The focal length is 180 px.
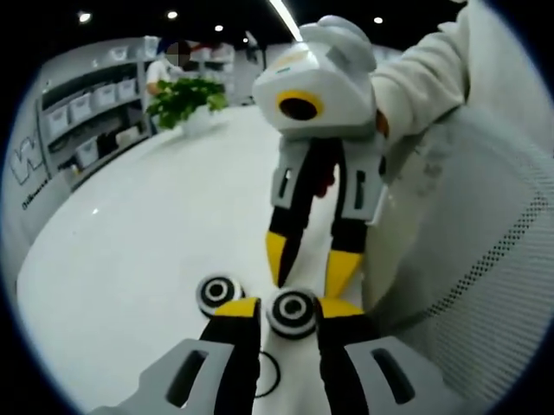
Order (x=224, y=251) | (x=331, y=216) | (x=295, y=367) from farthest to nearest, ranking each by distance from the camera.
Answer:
(x=331, y=216), (x=224, y=251), (x=295, y=367)

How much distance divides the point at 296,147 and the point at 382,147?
0.070 metres

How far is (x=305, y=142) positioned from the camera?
0.471ft

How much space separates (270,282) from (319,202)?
140 millimetres

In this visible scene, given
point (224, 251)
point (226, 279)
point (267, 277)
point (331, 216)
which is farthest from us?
point (331, 216)

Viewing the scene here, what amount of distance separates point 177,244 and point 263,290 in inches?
5.14

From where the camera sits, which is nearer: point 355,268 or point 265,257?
point 355,268

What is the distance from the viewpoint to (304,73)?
74mm

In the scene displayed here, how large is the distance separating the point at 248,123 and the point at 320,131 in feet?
2.576

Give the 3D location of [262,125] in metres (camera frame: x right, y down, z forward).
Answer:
(-0.090, -0.360, 0.699)

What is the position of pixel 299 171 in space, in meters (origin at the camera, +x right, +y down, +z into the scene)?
(0.012, -0.033, 0.145)

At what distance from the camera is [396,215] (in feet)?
0.635

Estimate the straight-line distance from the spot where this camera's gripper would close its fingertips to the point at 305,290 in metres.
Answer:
0.026

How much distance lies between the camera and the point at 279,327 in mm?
115

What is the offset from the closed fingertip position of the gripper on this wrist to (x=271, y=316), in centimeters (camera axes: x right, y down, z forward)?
(-1.3, 1.9, 0.6)

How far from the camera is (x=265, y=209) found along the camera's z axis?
0.825 ft

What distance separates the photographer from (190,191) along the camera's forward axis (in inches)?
11.99

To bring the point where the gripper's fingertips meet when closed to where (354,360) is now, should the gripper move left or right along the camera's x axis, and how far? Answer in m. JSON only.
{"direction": "right", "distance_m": 0.021}

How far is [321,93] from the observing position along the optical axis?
8.2 cm

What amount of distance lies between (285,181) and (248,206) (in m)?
0.118

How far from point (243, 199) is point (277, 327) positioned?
0.651 ft

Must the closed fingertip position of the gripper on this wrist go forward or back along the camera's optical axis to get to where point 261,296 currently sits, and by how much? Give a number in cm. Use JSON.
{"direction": "forward", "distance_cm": 3.6}

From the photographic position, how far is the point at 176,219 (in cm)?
24.4

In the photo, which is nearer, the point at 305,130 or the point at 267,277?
the point at 305,130

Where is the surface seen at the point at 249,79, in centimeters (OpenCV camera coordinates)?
(-89.4, -342.1, 378.5)

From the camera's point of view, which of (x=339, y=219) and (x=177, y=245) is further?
(x=177, y=245)

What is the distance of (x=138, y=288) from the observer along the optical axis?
148 millimetres
